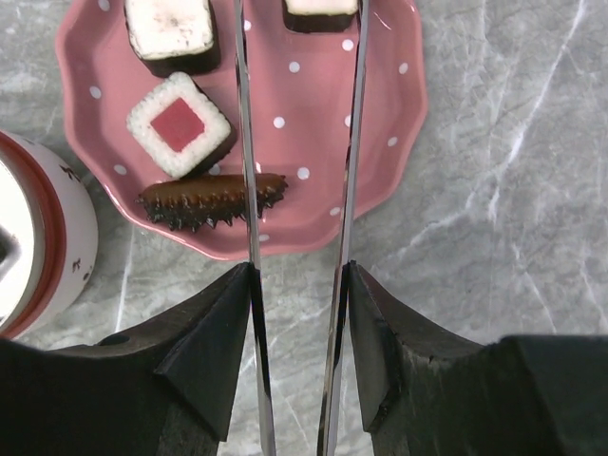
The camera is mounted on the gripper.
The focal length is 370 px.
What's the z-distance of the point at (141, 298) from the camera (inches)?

Around 8.7 inches

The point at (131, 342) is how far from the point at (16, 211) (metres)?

Around 0.130 metres

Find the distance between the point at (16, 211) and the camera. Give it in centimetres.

Around 15.9 centimetres

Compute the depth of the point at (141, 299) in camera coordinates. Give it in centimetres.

Around 22.0 centimetres

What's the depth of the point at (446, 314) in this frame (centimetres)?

Around 23.4 centimetres

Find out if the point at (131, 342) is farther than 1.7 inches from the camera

Yes

